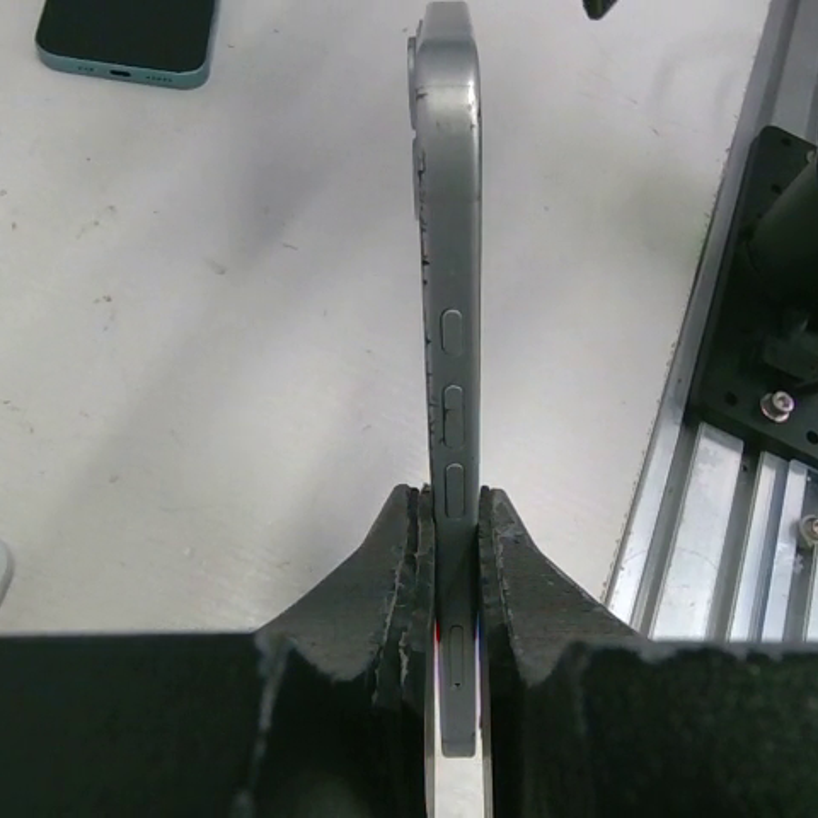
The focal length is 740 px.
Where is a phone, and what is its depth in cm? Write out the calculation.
Pixel: (132, 41)
Edge pixels: (36, 44), (210, 44)
Size in the image = 210 − 36 = 174 px
Physical size ≈ 7.0 cm
Depth = focal length × physical size / size in the image = 740 × 7.0 / 174 = 29.8 cm
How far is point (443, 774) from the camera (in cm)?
22.6
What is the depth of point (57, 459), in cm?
24.1
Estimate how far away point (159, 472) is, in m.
0.25
